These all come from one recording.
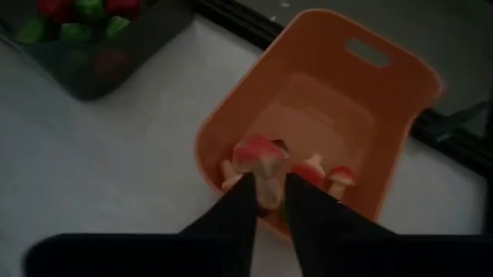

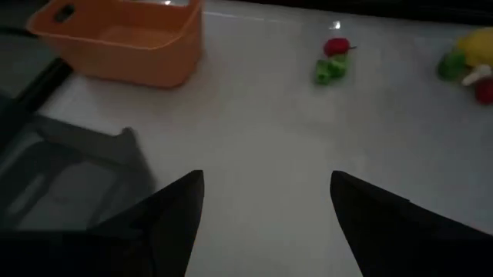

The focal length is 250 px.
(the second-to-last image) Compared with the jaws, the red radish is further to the right in the image.
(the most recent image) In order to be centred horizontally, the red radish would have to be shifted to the left.
